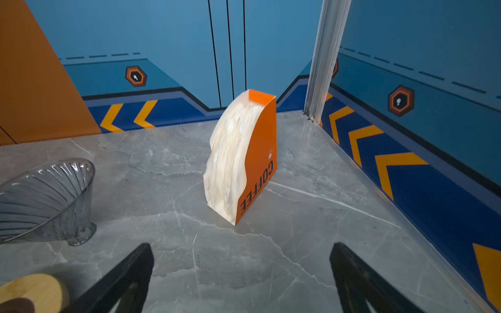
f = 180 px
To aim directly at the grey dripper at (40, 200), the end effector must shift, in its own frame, down.
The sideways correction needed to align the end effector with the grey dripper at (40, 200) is 25.4 centimeters to the left.
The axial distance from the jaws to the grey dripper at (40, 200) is 11.2 centimeters.
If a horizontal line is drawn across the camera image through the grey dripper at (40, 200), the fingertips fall below it.
